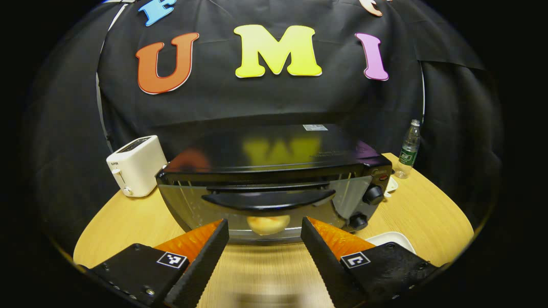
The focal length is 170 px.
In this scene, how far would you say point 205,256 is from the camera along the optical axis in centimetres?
7.9

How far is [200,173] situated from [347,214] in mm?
212

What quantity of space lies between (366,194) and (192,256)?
0.688 ft

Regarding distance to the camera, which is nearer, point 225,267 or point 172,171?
point 172,171

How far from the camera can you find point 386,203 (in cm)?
31.9

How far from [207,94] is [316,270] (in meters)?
0.618

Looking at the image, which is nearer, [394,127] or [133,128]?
[133,128]

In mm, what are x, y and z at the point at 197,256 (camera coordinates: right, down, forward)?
(-47, 73, 74)

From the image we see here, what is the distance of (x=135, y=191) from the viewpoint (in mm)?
318

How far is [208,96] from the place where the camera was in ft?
1.631

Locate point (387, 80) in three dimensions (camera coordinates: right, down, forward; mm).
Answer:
(522, -374, 538)

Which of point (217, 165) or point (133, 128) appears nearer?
point (217, 165)

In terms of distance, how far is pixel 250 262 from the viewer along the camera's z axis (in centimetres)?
21.7

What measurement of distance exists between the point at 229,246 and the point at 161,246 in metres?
0.212

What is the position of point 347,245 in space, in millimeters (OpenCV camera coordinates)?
(51, 72, 87)

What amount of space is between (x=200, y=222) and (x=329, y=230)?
18.5 centimetres

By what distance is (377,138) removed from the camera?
656 millimetres

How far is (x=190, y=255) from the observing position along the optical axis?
7.4cm

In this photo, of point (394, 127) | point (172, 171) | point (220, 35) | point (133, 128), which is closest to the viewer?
point (172, 171)

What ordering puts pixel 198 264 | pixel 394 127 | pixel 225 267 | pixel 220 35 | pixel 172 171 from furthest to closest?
pixel 394 127 → pixel 220 35 → pixel 225 267 → pixel 172 171 → pixel 198 264

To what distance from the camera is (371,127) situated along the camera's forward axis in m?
0.629

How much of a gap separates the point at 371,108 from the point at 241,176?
2.198 feet

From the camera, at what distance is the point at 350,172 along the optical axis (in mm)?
176
